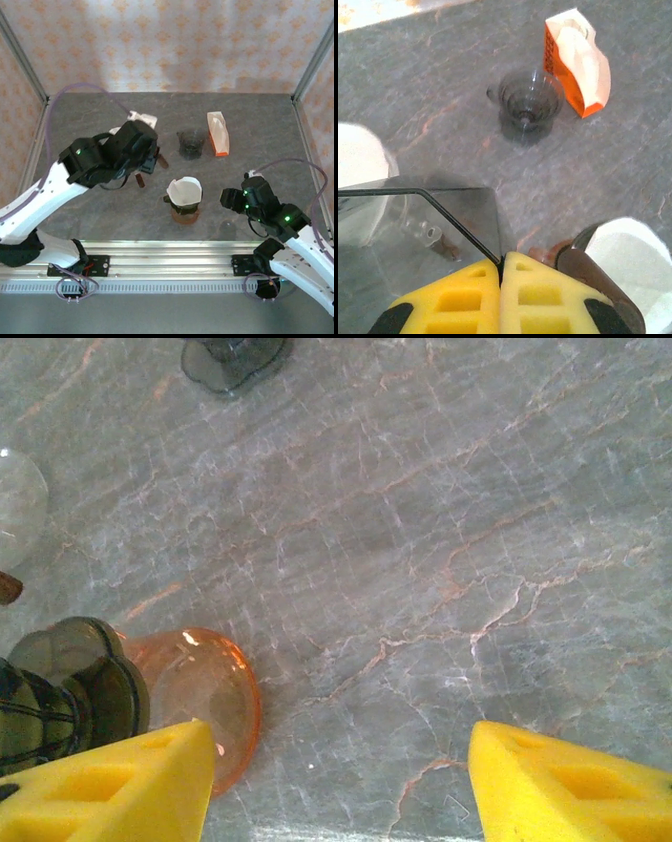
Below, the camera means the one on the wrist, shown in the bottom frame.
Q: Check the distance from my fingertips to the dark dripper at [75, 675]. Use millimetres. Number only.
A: 145
